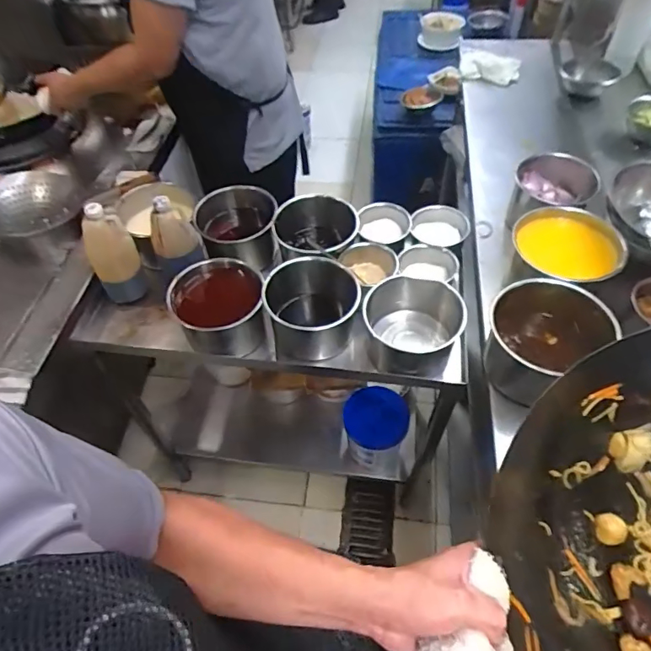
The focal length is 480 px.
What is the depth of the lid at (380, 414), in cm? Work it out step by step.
Edges: (342, 417), (410, 417)
True size ≈ 17.5 cm
Size in the image = 410 - 342 = 68 px
Depth = focal length * true size / size in the image = 480 * 17.5 / 68 = 123.5 cm
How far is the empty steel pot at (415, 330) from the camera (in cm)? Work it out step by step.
Edges: (363, 320), (467, 320)
True size ≈ 19.7 cm
Size in the image = 467 - 363 = 104 px
Depth = focal length * true size / size in the image = 480 * 19.7 / 104 = 90.9 cm
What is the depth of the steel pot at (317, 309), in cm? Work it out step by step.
Edges: (311, 256), (311, 363)
True size ≈ 21.2 cm
Size in the image = 363 - 256 = 107 px
Depth = focal length * true size / size in the image = 480 * 21.2 / 107 = 95.1 cm
